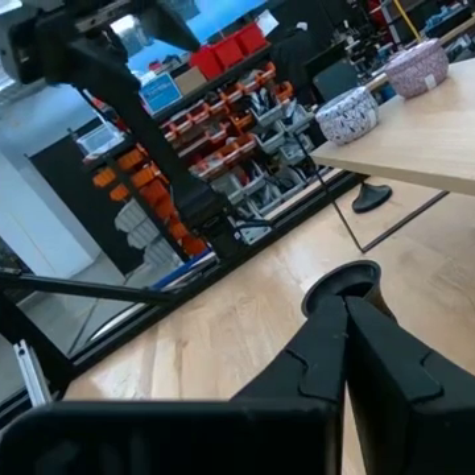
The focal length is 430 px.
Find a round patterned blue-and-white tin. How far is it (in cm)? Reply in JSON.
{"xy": [347, 116], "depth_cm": 43.3}
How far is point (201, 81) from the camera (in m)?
2.274
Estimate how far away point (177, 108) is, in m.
2.283
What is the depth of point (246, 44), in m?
2.296
